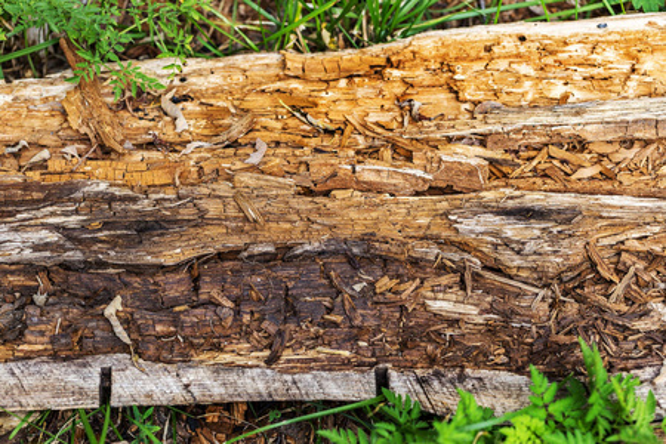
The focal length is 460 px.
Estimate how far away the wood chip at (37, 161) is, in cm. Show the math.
Opposite edges: (20, 170), (50, 151)
Physical span ≈ 18.5 cm
Span in pixels = √((50 − 20)² + (170 − 151)²) = 36 px
Depth = focal length × physical span / span in pixels = 460 × 18.5 / 36 = 236.4 cm
